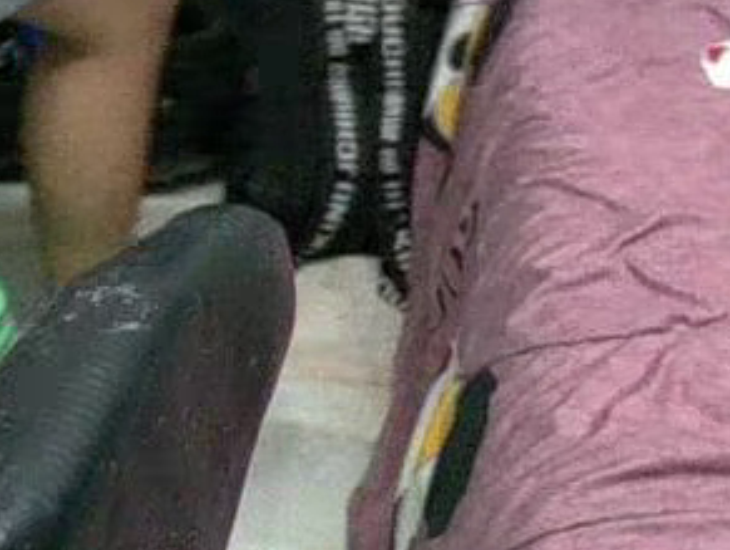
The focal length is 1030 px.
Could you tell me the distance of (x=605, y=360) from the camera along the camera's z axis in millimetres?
580

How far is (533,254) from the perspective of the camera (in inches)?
26.49

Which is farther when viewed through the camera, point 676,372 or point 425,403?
point 425,403

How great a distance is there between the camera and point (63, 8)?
0.879 meters

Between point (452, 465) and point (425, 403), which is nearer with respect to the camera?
point (452, 465)

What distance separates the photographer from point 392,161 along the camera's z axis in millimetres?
1215

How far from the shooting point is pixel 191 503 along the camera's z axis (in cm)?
8.1

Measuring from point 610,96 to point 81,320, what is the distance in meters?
0.770

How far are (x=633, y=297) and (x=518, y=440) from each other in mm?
123

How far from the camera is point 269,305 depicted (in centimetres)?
10.2

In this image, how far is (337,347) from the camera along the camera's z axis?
1.169m

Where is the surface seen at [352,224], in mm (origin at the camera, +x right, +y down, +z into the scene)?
(-13, -61, 1242)

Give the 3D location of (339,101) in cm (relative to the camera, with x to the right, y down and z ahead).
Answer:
(-2.8, -20.4, 120.8)

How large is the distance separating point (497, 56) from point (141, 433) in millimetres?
870

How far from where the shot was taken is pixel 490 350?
25.37 inches

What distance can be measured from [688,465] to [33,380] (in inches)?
19.34

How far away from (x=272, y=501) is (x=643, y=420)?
556mm

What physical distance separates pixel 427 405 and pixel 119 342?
69.0 cm

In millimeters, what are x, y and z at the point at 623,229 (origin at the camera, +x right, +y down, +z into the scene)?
(173, -30, 667)

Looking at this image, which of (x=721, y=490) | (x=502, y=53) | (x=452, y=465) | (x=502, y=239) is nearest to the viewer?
(x=721, y=490)

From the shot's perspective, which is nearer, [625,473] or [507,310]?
[625,473]

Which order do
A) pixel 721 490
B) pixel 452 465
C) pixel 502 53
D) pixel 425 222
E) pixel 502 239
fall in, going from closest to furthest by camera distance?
pixel 721 490 → pixel 452 465 → pixel 502 239 → pixel 502 53 → pixel 425 222

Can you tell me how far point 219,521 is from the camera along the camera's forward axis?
89 millimetres
